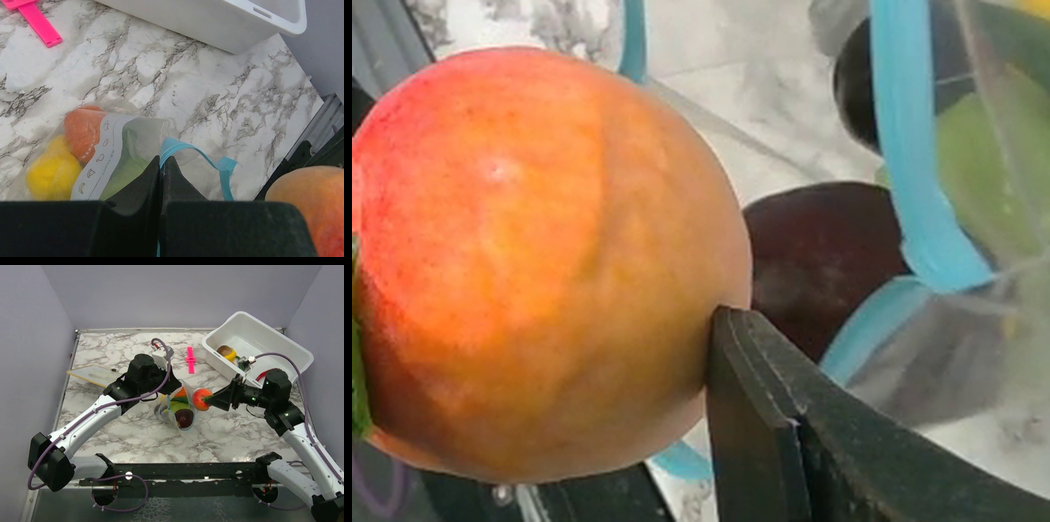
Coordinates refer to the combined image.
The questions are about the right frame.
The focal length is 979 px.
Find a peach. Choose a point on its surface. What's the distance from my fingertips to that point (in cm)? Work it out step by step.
Where the fingertips would meet: at (539, 327), depth ~ 14.9 cm
Peach: at (524, 266), depth ~ 12.7 cm
Ahead = object depth - fingertip depth = 12.7 - 14.9 = -2.2 cm
Right of the fingertips ~ -0.1 cm
Down from the fingertips ~ -1.1 cm
Straight-line distance = sqrt(ahead**2 + right**2 + down**2) = sqrt((-2.2)**2 + (-0.1)**2 + (-1.1)**2) = 2.5 cm
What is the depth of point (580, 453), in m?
0.135
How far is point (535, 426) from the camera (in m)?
0.130
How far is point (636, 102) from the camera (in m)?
0.145
